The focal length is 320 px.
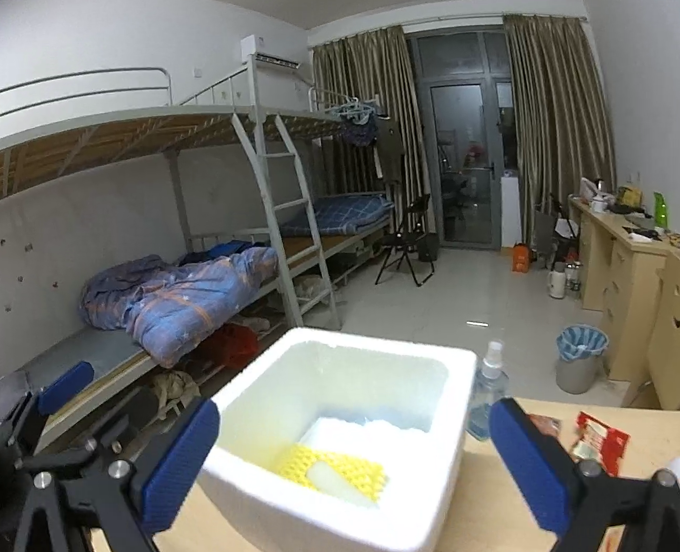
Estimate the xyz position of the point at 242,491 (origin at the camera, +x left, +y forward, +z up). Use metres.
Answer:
(0.055, 0.142, -0.116)

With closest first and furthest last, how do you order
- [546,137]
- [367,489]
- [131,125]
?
[367,489], [131,125], [546,137]

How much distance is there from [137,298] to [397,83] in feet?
10.714

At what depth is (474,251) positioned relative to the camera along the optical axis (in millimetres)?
3463

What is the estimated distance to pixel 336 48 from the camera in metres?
3.262

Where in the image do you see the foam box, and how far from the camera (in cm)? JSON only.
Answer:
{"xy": [437, 505], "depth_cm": 12.0}

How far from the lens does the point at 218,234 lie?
221.2cm

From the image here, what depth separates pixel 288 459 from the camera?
259 millimetres

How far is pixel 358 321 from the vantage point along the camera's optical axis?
7.283 feet

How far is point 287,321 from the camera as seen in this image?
2209 mm

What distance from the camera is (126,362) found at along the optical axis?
3.694 feet

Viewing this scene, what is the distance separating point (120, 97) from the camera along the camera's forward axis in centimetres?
171.2

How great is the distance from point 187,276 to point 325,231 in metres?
1.679

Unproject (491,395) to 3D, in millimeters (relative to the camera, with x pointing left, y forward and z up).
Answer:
(-166, 307, -129)

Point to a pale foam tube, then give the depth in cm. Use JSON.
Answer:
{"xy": [340, 481], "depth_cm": 21.0}

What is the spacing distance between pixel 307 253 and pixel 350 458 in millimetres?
1708

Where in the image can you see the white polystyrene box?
[451, 480]

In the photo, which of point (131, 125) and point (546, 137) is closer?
point (131, 125)

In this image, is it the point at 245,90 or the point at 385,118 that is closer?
the point at 245,90

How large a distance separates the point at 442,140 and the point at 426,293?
1.880 metres
